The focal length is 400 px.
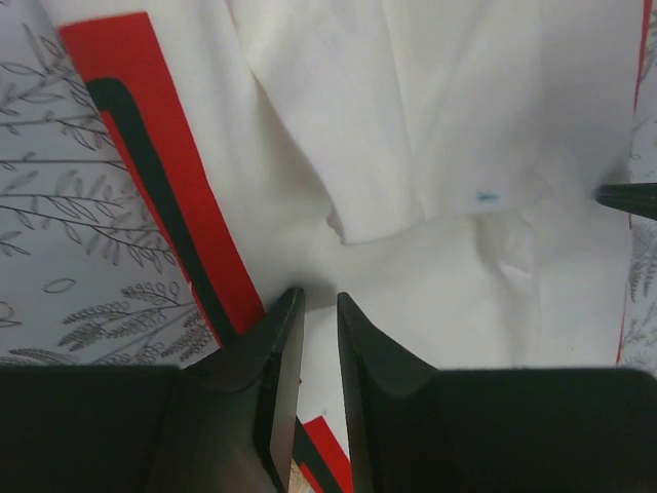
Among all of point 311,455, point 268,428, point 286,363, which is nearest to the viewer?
point 268,428

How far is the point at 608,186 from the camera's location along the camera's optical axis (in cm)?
18.7

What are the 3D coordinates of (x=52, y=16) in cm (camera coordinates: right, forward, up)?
(-6.3, 9.4, 5.5)

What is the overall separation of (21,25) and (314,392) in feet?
0.49

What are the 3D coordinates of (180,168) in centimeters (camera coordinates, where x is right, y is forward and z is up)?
(-4.1, 11.6, 2.4)

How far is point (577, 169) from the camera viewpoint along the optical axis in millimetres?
185

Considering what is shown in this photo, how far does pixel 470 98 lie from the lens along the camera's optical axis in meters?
0.14

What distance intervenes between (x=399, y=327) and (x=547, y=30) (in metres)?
0.13

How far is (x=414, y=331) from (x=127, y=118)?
0.445 ft

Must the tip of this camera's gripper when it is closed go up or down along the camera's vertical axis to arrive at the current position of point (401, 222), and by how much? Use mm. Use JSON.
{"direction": "up", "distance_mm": 27}

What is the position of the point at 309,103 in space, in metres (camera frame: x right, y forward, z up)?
(-0.003, 0.111, 0.041)

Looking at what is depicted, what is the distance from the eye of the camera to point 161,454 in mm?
31

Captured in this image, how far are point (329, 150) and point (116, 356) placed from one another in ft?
0.32

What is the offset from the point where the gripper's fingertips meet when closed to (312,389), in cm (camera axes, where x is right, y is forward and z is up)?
(-0.2, 1.7, -4.0)

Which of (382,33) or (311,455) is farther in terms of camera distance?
(311,455)

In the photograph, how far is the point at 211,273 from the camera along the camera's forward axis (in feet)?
0.43

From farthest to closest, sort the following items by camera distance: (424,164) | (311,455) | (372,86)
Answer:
(311,455) → (424,164) → (372,86)

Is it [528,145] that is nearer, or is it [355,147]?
[355,147]

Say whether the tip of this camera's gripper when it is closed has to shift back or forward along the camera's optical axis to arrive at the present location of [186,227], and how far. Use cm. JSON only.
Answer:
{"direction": "back", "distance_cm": 2.6}

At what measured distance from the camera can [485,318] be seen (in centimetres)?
19.2

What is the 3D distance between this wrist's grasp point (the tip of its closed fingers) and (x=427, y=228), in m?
0.05

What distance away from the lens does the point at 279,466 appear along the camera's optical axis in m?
0.08

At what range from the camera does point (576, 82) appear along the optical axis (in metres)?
0.17

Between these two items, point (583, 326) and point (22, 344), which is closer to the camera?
point (22, 344)

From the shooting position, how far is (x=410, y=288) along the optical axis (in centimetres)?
16.7

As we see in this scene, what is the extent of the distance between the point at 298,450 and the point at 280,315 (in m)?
0.09

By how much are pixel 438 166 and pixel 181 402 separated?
0.430ft
